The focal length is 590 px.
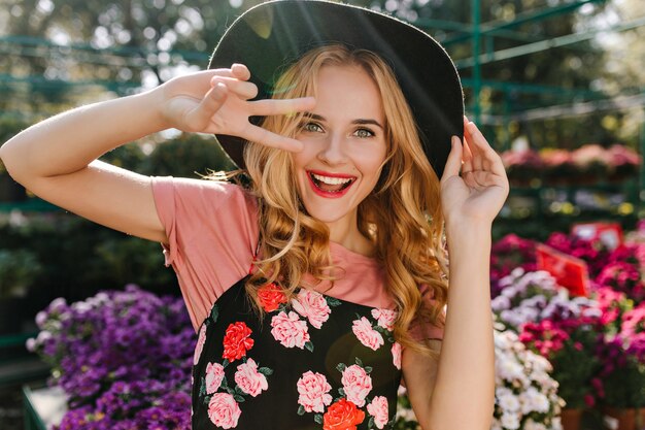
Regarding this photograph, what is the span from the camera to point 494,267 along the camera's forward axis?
3549mm

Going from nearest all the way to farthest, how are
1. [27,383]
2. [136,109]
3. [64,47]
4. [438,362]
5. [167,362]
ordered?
1. [136,109]
2. [438,362]
3. [167,362]
4. [27,383]
5. [64,47]

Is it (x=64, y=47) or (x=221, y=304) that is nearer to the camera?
(x=221, y=304)

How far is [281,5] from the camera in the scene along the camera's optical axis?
1.51 meters

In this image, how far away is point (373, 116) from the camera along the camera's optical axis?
1583 millimetres

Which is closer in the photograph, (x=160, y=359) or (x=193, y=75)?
(x=193, y=75)

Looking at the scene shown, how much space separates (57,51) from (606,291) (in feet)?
19.2

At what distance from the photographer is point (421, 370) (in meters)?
1.60

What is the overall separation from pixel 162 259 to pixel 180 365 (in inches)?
95.7

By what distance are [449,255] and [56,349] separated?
2121mm

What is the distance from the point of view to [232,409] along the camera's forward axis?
137 centimetres

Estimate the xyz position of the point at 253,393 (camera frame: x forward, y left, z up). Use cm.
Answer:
(138, 16, -42)

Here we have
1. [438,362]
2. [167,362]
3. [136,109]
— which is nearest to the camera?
[136,109]

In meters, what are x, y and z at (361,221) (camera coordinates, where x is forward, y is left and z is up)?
(1.89, -0.12, -0.02)

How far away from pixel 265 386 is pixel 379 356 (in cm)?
32

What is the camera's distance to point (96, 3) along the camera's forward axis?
19.5 meters

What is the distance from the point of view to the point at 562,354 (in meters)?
2.30

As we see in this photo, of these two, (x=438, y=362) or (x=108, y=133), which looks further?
(x=438, y=362)

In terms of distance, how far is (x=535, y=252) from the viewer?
3.85 meters

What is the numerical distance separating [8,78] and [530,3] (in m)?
19.3

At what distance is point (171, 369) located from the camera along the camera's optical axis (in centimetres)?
242

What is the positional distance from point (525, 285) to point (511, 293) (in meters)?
0.09

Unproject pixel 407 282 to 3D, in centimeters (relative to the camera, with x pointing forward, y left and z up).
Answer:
(167, -24, -19)
